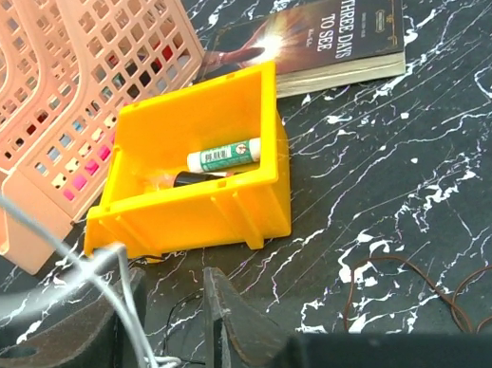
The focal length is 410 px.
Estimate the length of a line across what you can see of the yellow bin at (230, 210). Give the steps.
Physical size ≈ 12.9 cm
Edges: (179, 90), (190, 248)
Size in pixels = √((190 - 179)² + (248 - 90)²) = 158 px
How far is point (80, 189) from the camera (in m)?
0.426
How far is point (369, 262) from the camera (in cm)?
27.4
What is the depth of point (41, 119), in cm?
45.8
